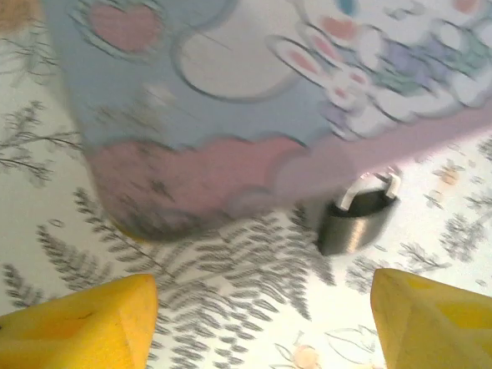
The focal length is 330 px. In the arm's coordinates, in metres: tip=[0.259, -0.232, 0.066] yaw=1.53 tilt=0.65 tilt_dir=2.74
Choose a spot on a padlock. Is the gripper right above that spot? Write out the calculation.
Padlock: pixel (355, 223)
Going straight down, the gripper lands at: (232, 264)
Error right in the image: about 0.048 m
Error up in the image: about 0.017 m
Image right, in the arm's axes = (cos(yaw), sin(yaw)) = (cos(1.53), sin(1.53)) = (0.041, 0.999)
Image up, in the arm's axes = (-sin(yaw), cos(yaw)) = (-0.999, 0.041)
Move = error right * image right + error up * image up = 0.048 * (0.041, 0.999) + 0.017 * (-0.999, 0.041) = (-0.015, 0.049) m
Target = tip + move = (0.259, -0.232) + (-0.015, 0.049) = (0.244, -0.183) m
Distance to move = sqrt((-0.015)^2 + 0.049^2) = 0.051 m
Lined up (within 0.02 m)? 0.051 >= 0.02, so no
